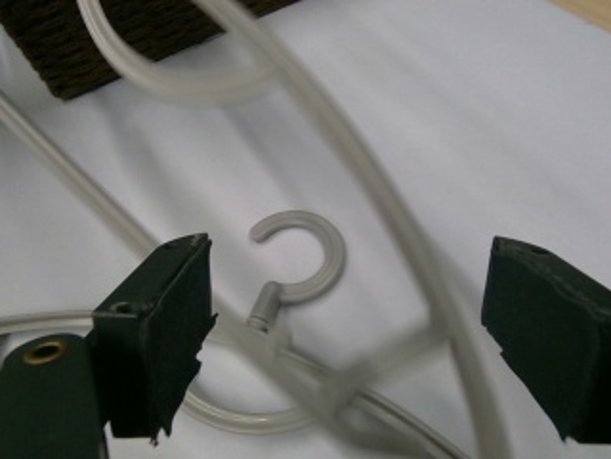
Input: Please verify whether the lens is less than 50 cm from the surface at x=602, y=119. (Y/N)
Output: Y
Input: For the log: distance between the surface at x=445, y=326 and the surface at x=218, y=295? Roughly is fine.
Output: 13 cm
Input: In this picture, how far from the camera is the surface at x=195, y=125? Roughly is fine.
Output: 33 cm
